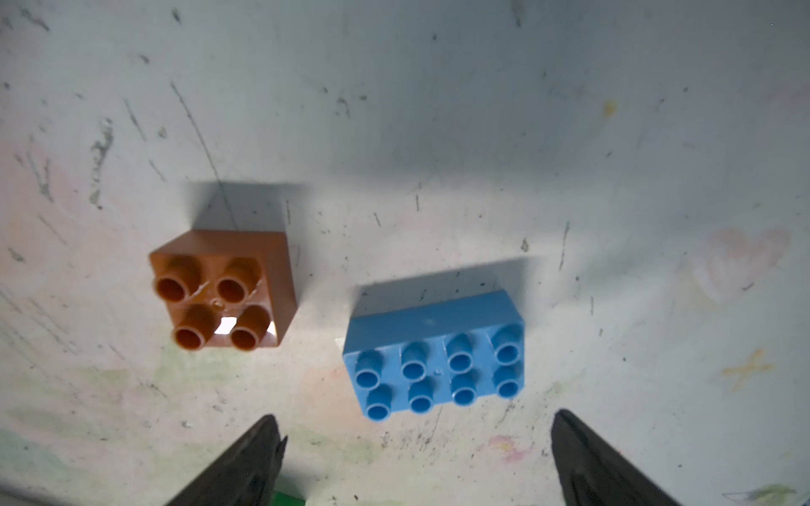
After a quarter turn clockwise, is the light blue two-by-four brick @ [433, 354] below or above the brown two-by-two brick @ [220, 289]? Below.
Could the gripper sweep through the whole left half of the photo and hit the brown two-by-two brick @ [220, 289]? Yes.
